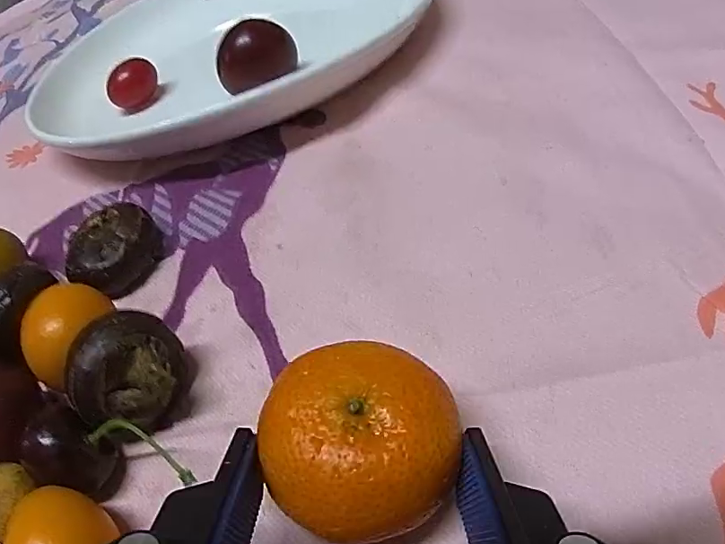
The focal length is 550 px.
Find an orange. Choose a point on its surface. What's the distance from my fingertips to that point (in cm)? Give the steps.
Where the fingertips would meet: at (365, 456), depth ≈ 12.9 cm
Orange: at (359, 435), depth ≈ 10.3 cm
Forward = object depth - fingertip depth = 10.3 - 12.9 = -2.6 cm
Right of the fingertips ≈ -0.1 cm
Down from the fingertips ≈ -1.2 cm
Distance = sqrt(forward^2 + right^2 + down^2) = sqrt((-2.6)^2 + (-0.1)^2 + (-1.2)^2) = 2.9 cm
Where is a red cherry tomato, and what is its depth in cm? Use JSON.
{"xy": [135, 79], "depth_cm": 27.1}
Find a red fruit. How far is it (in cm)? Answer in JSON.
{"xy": [259, 50], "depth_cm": 23.8}
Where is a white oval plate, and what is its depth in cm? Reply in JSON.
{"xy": [349, 2], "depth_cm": 32.4}
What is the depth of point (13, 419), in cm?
14.7
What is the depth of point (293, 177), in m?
0.223
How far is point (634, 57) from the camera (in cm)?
22.4
